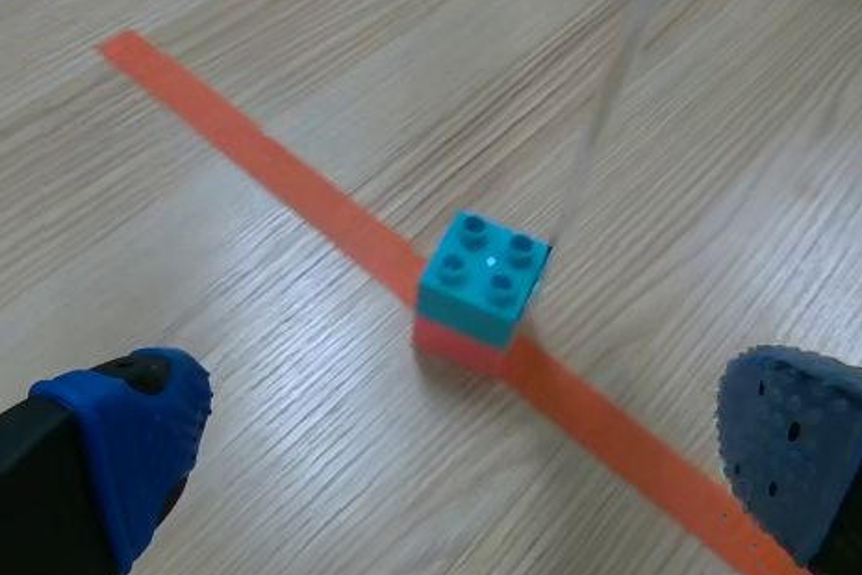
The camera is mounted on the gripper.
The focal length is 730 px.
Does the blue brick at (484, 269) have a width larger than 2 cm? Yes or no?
Yes
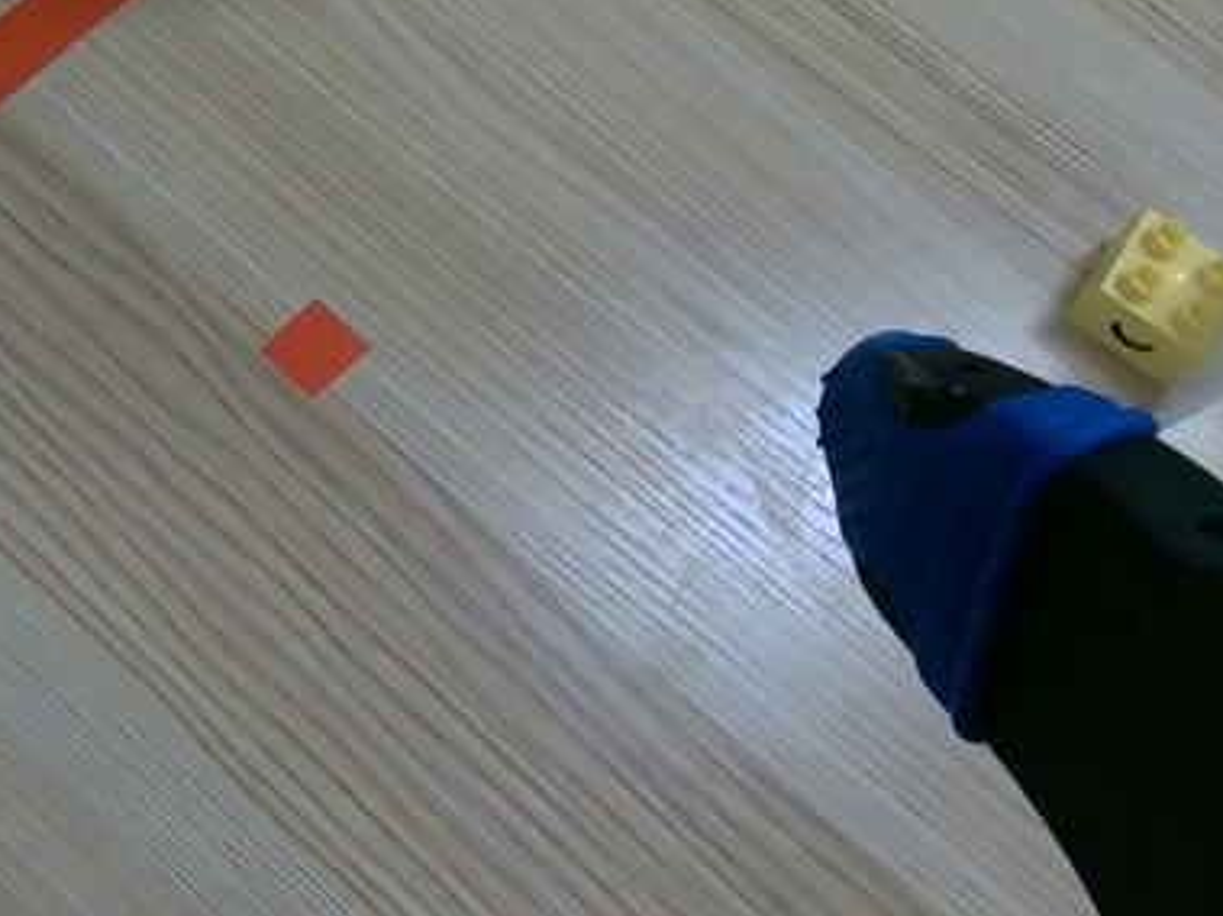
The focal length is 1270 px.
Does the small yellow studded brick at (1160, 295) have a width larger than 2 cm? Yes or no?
Yes
